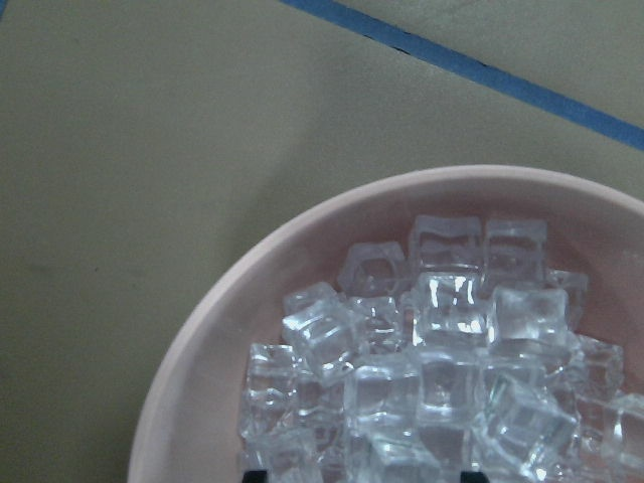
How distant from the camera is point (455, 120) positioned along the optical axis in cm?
22.7

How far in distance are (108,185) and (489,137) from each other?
0.618ft

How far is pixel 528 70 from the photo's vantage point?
0.744ft

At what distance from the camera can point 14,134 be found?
0.229m

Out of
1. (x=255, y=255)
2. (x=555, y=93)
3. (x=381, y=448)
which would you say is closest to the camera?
(x=255, y=255)

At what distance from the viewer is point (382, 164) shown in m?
0.228

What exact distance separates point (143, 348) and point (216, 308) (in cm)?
11.9

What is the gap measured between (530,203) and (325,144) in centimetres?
10.9

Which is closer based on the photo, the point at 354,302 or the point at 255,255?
the point at 255,255

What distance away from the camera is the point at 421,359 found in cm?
17.0

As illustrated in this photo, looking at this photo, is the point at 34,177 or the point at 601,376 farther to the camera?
the point at 34,177

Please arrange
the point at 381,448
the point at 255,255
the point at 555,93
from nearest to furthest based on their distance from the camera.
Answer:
the point at 255,255, the point at 381,448, the point at 555,93

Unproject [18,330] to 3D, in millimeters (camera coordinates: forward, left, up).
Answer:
(230, 151, -45)

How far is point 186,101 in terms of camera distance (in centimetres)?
22.8

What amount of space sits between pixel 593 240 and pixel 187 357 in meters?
0.135

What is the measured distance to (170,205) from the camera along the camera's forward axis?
229 millimetres

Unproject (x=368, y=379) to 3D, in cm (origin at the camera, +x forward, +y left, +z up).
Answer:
(17.1, -1.7, -5.1)

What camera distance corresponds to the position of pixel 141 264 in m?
0.230

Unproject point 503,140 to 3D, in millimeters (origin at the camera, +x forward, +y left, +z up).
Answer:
(227, -88, 49)

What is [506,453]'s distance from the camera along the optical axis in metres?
0.164

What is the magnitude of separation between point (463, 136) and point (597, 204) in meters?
0.100

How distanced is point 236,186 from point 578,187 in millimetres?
151

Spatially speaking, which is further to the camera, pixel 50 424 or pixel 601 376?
pixel 50 424
